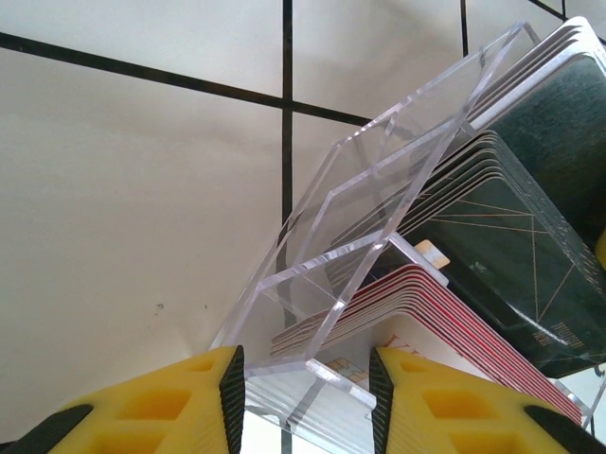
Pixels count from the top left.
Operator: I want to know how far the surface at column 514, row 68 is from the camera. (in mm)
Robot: 96
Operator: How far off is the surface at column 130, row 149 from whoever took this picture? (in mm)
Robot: 107
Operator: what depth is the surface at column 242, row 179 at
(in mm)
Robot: 123
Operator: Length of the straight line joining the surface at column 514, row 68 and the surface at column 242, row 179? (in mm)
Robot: 83
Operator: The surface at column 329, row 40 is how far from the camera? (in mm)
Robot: 145
